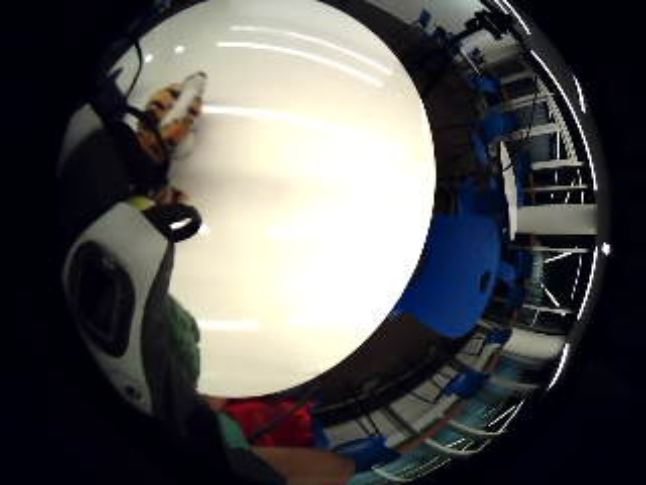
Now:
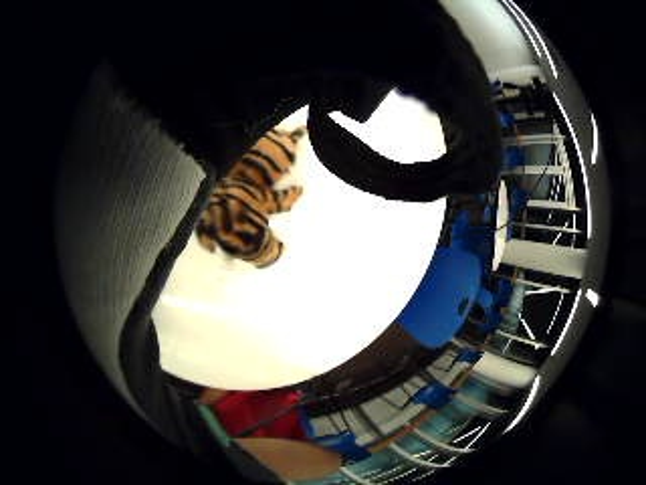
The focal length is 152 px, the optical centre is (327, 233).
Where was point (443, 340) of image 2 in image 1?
[467, 324]
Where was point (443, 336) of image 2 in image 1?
[466, 319]
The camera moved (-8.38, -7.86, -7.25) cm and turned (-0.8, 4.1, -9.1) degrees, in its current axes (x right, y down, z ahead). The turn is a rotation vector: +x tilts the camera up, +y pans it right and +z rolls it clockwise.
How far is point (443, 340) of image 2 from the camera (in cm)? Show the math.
In image 1: (467, 324)
Lens distortion: too large to triangulate
Depth ≈ 43.7 cm
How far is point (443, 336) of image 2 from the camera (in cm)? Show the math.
In image 1: (466, 319)
Lens distortion: too large to triangulate
Depth ≈ 43.8 cm
